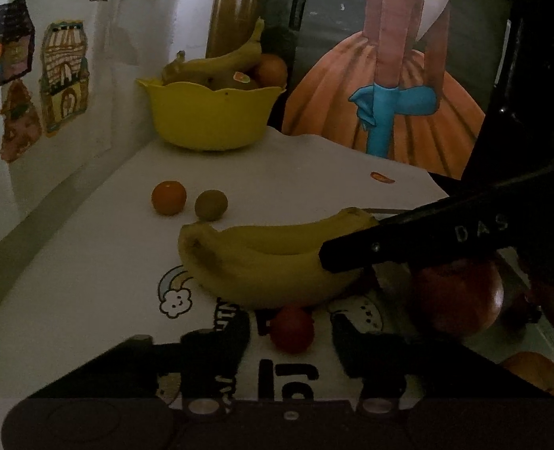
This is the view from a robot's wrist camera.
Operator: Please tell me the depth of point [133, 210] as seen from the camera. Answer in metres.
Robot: 0.255 metres
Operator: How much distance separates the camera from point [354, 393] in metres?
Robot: 0.135 metres
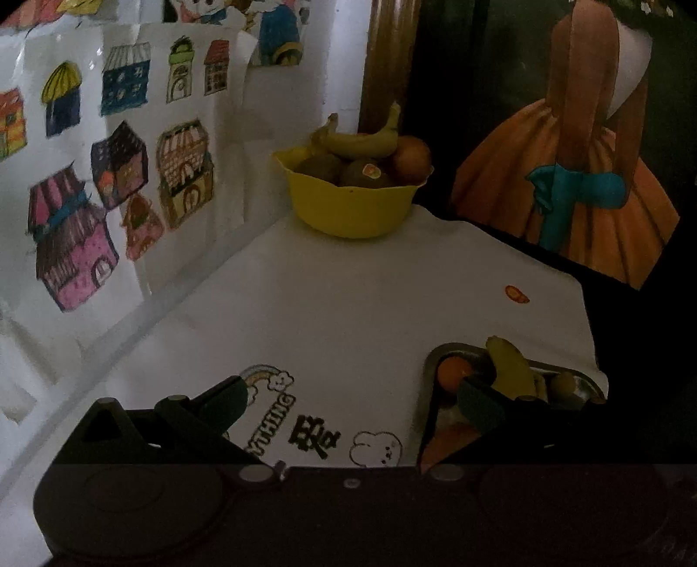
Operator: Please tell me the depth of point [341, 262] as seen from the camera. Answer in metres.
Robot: 0.412 metres
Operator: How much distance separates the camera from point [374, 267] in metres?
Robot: 0.412 metres
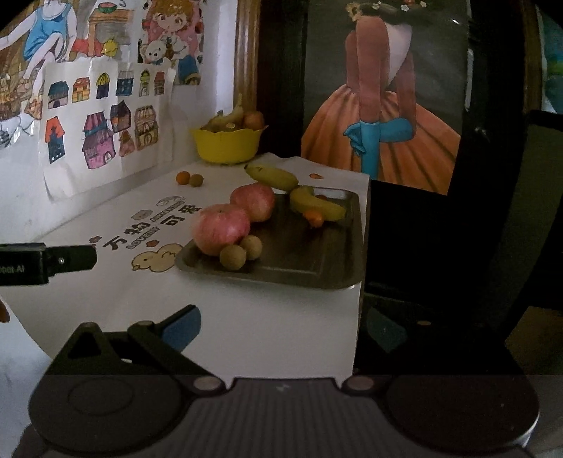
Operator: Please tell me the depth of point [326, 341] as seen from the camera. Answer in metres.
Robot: 0.205 metres
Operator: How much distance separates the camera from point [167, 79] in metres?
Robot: 0.509 metres
